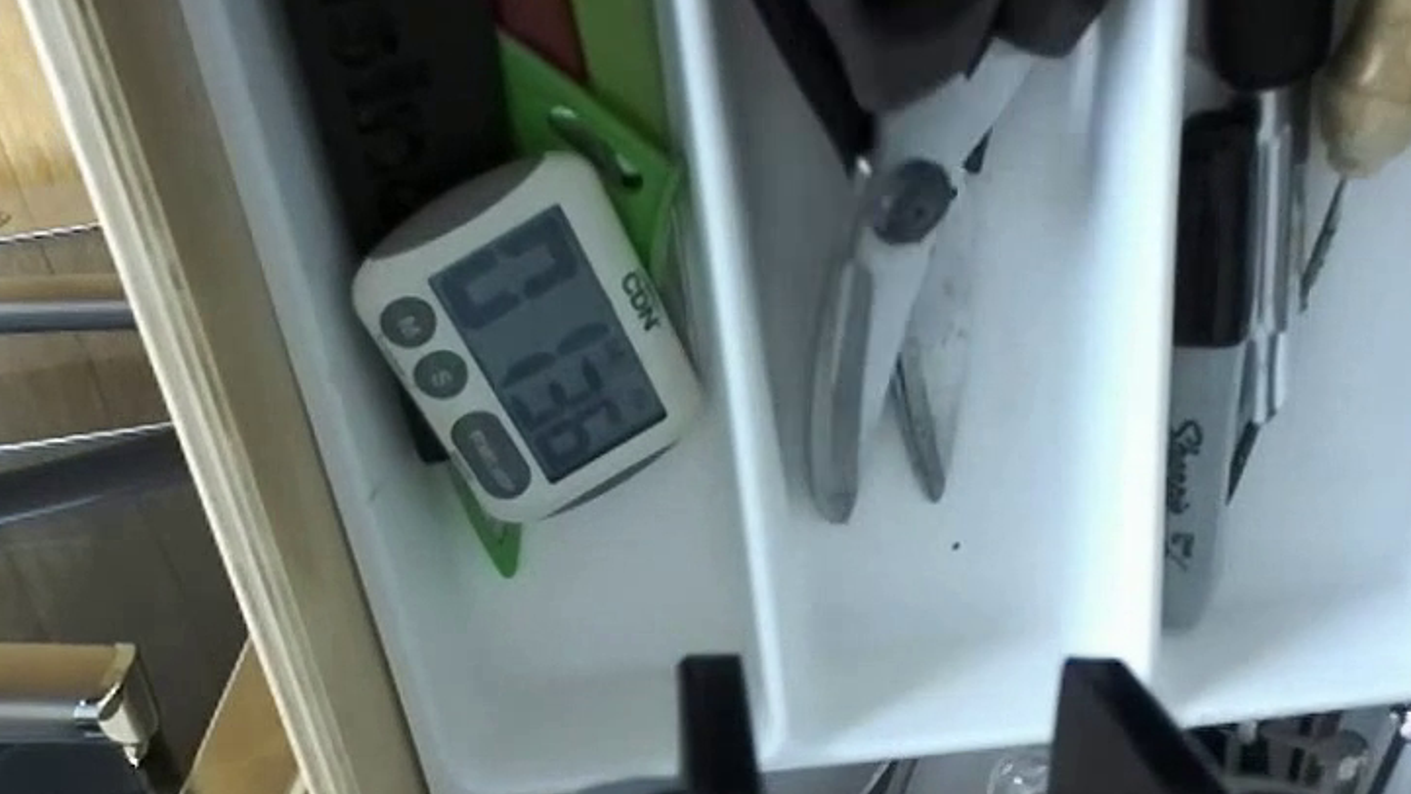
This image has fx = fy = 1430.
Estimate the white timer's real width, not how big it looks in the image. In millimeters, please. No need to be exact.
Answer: 63 mm.
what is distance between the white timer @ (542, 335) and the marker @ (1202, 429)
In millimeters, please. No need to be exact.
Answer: 163 mm.
